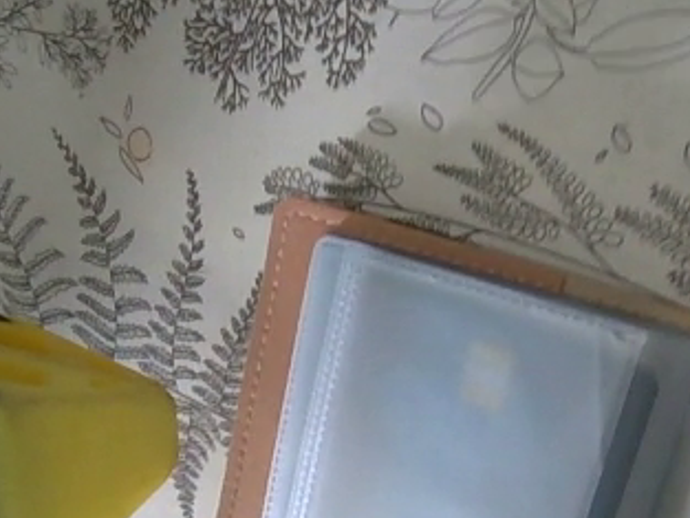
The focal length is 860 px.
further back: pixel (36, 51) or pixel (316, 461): pixel (36, 51)
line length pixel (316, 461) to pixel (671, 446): 64 mm
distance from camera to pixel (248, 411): 176 mm
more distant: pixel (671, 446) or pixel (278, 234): pixel (278, 234)
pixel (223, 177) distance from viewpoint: 184 mm
